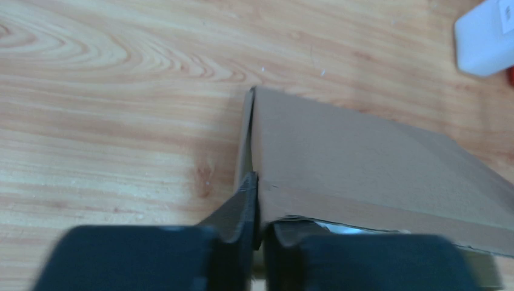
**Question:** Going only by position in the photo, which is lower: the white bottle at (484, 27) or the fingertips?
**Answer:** In the photo, the fingertips appear lower than the white bottle at (484, 27).

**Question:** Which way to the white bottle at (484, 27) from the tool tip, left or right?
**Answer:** Right, that's it.

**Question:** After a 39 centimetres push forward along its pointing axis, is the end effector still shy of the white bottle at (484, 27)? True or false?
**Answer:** false

